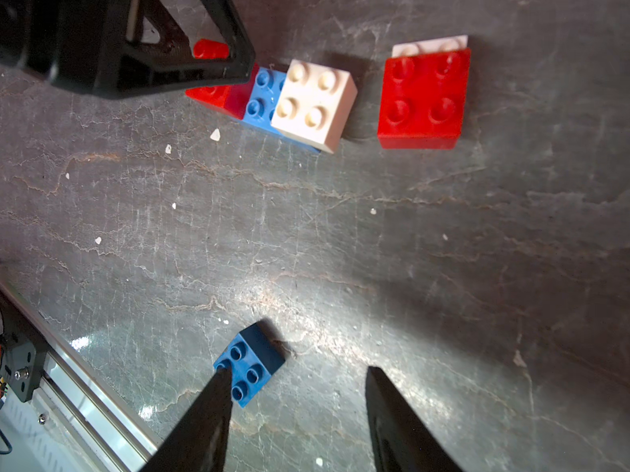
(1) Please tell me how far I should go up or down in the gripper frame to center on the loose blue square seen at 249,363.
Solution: Down: 5.4 cm
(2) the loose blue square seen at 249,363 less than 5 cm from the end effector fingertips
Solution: No
